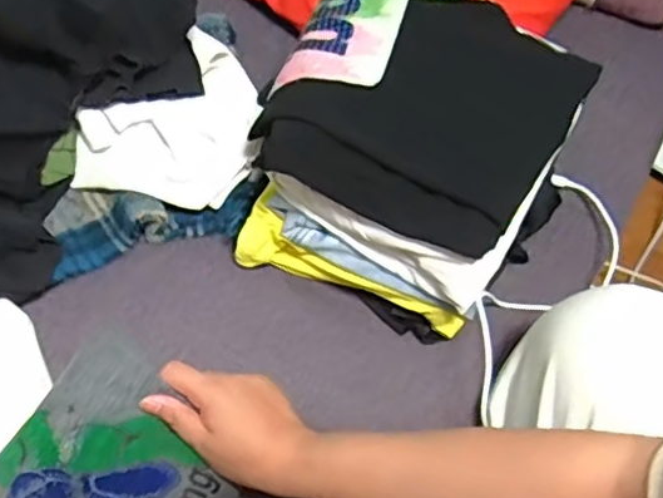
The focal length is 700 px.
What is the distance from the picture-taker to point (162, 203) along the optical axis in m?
0.683

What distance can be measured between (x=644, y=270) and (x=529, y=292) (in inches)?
24.00

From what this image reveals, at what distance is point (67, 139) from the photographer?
0.693 metres

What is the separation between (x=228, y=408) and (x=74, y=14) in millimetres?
387

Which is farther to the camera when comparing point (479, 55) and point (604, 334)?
point (479, 55)

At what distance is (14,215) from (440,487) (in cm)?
46.2

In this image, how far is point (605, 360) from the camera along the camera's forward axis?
20.08 inches

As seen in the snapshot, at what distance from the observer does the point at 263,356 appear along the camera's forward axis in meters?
0.617

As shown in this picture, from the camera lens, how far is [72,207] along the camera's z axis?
27.36 inches

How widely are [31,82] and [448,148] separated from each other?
1.213 ft

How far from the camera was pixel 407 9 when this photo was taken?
662 mm

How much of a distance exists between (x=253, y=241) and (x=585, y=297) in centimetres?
29.0

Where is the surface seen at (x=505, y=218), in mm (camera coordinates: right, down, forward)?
(138, -22, 584)

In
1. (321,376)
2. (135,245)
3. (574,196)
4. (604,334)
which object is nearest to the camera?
(604,334)

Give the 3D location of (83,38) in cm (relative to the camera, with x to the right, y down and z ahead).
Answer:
(-22.8, -19.0, 65.4)

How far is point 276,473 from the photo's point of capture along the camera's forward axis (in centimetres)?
49.7

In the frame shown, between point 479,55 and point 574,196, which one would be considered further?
point 574,196

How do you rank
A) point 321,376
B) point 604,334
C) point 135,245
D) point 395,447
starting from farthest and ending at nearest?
point 135,245, point 321,376, point 604,334, point 395,447

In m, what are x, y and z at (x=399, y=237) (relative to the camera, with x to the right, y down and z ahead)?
(0.054, -0.007, 0.586)

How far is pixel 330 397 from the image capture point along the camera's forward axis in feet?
1.985

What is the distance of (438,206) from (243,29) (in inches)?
15.90

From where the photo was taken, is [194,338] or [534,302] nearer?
[194,338]

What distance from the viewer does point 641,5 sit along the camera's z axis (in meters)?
0.838
